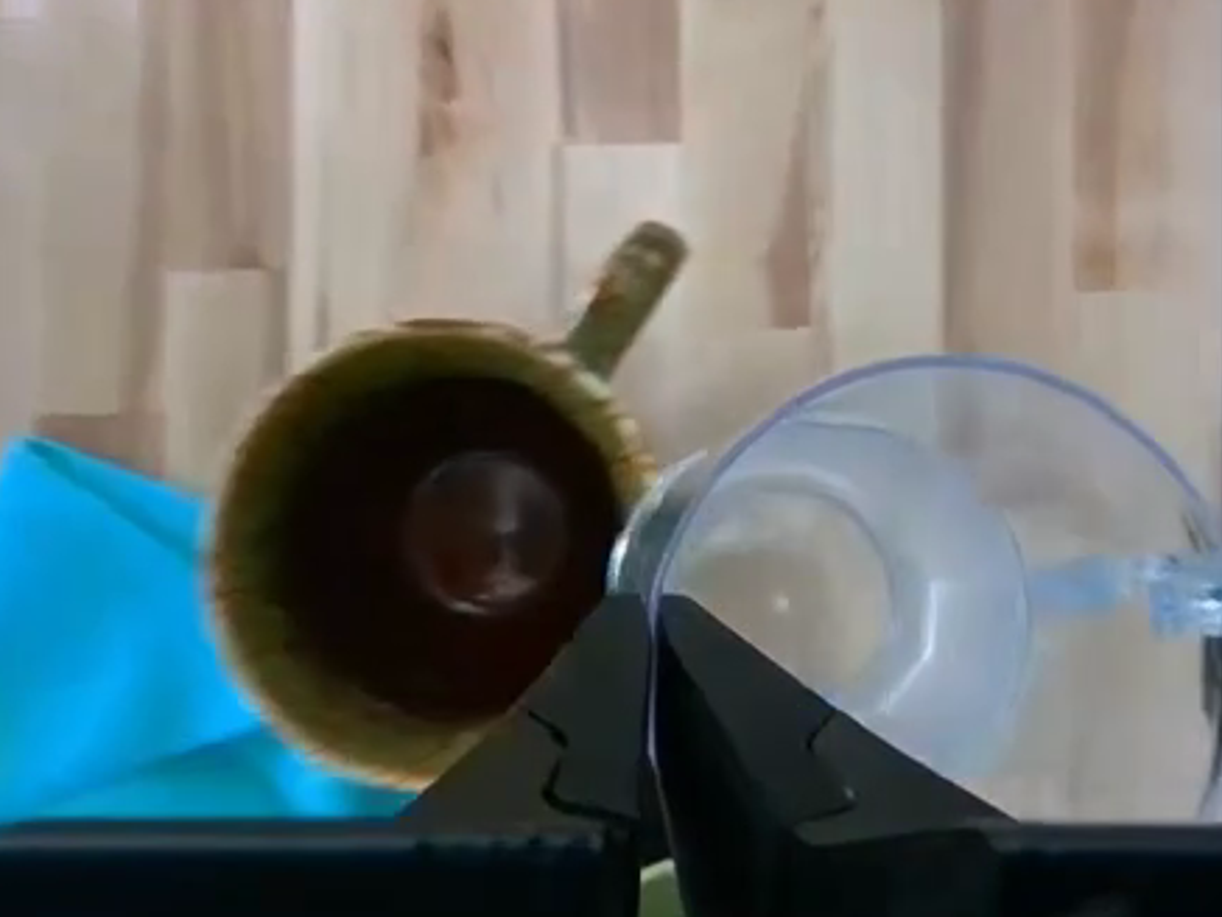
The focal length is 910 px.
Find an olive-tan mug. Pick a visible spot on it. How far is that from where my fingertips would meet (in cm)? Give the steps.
Where the fingertips would meet: pixel (664, 641), depth ≈ 11.0 cm
Olive-tan mug: pixel (426, 540), depth ≈ 30.0 cm
Ahead = object depth - fingertip depth = 30.0 - 11.0 = 19.0 cm
Right of the fingertips ≈ -6.1 cm
Down from the fingertips ≈ 0.0 cm
Total distance = √(ahead² + right² + down²) = √(19.0² + (-6.1)² + 0.0²) = 20.0 cm
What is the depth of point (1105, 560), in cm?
16.9
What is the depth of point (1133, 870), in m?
0.035
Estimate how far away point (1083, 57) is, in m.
0.302
